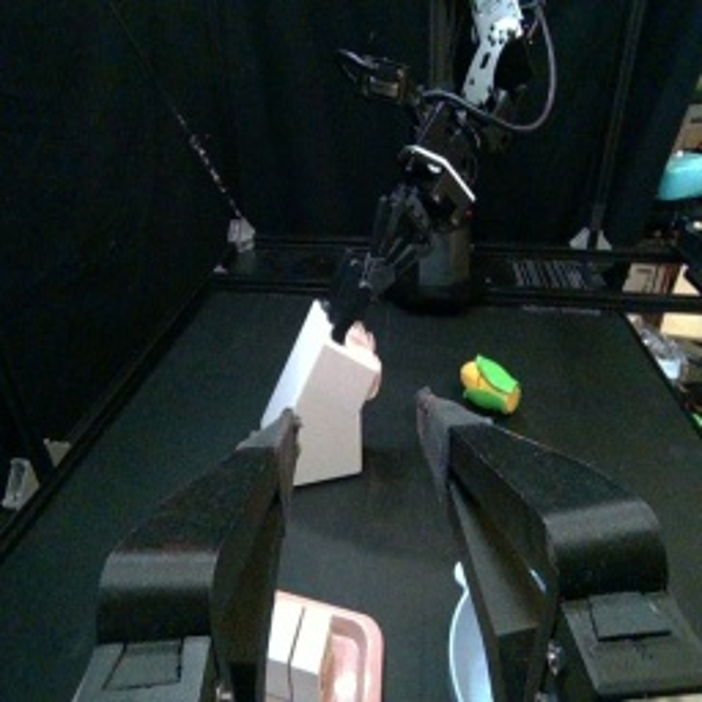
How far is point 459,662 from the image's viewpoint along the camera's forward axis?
27.2cm

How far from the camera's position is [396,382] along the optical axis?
56.3 centimetres

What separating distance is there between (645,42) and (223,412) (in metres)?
0.778

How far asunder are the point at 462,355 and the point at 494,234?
30.9 centimetres

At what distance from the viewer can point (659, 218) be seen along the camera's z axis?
79.5 cm

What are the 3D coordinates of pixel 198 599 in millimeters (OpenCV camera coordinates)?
(-25, 30, 69)

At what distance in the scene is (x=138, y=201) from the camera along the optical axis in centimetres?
57.5

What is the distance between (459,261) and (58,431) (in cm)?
56.5

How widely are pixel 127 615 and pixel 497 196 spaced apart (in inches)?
32.78

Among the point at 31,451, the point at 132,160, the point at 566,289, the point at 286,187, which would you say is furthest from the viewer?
the point at 286,187

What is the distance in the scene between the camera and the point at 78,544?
40.6 centimetres

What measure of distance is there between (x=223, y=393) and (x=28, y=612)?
25.8cm

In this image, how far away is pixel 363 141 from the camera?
80.5cm

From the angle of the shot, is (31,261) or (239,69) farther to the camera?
(239,69)

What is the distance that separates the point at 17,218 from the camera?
0.413 m

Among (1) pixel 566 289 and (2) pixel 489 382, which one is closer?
(2) pixel 489 382

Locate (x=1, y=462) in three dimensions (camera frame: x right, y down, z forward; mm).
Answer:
(-337, 78, 409)

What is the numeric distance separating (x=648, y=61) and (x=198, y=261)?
2.554 feet

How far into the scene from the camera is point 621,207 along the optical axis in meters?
0.764

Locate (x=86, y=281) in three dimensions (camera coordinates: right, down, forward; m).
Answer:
(-0.310, -0.064, 0.497)

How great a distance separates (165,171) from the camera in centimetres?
62.6

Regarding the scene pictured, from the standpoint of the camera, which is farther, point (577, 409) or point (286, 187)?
point (286, 187)

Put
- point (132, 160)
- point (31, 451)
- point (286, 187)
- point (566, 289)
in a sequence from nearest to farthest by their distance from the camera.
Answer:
point (31, 451) < point (132, 160) < point (566, 289) < point (286, 187)
